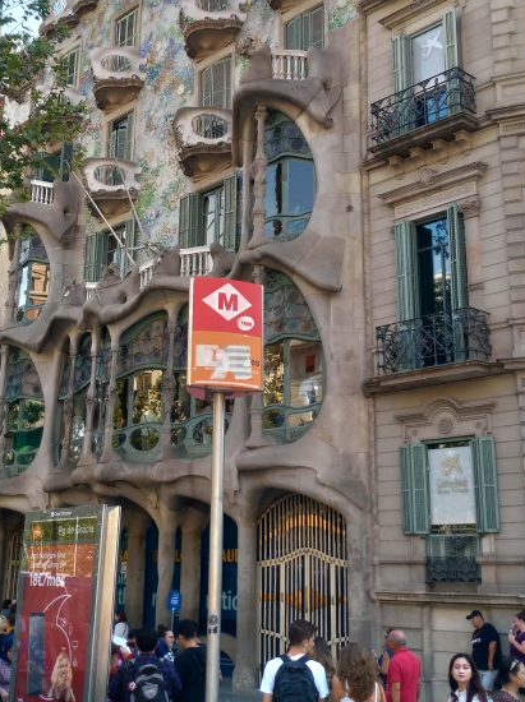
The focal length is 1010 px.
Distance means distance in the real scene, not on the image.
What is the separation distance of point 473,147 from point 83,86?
17.0 m

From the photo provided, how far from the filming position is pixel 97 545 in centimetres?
955

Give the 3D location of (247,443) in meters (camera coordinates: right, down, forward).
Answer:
(-0.32, 1.86, 20.68)

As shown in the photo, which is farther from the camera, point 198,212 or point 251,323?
point 198,212

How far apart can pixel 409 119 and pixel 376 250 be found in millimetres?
2748

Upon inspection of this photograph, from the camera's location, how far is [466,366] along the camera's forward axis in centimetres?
1780

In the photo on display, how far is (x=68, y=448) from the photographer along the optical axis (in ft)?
89.6

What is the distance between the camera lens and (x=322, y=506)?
812 inches

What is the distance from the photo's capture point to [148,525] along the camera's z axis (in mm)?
26826

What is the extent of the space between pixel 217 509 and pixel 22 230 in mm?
24016

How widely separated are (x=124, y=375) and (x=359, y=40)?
32.6ft

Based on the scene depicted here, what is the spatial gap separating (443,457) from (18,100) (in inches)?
393

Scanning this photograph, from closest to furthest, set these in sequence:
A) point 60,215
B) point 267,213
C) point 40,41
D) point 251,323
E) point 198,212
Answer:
point 251,323, point 40,41, point 267,213, point 198,212, point 60,215

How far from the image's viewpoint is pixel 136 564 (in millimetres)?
26951

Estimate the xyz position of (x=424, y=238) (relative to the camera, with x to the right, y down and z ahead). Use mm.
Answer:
(3239, -2263, 20104)

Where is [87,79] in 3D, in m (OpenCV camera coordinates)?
(-5.66, -8.76, 31.89)

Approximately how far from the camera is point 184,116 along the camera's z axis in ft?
82.1

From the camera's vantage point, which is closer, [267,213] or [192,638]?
[192,638]

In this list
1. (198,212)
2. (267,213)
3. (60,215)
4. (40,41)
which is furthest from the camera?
(60,215)

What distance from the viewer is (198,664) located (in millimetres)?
9901

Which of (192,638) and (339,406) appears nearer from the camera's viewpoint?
(192,638)

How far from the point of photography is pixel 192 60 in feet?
89.0

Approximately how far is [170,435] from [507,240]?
940 cm
